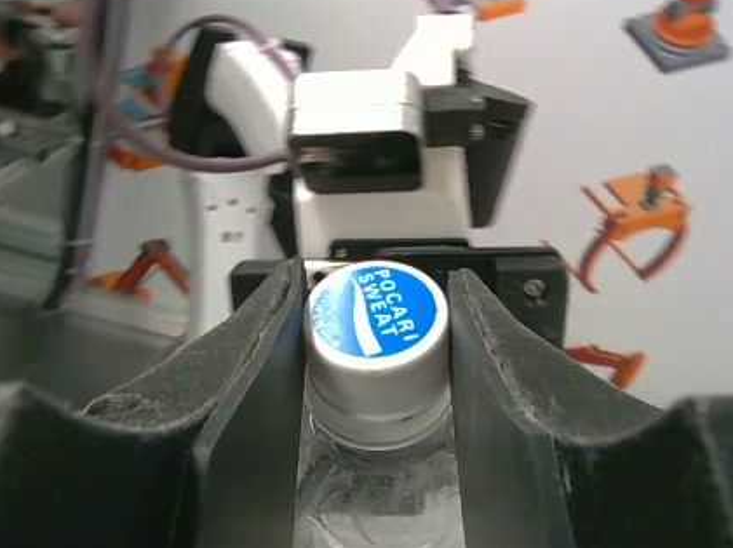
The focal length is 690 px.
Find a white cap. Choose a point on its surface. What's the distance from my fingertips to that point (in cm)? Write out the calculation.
Where the fingertips would meet: at (380, 282), depth ≈ 14.9 cm
White cap: at (375, 317), depth ≈ 13.1 cm
Ahead = object depth - fingertip depth = 13.1 - 14.9 = -1.8 cm
Right of the fingertips ≈ -0.1 cm
Down from the fingertips ≈ 0.4 cm
Straight-line distance = √(ahead² + right² + down²) = √((-1.8)² + (-0.1)² + 0.4²) = 1.8 cm
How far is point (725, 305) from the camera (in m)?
0.879
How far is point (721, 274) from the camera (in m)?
0.863
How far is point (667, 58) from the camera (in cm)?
77.0
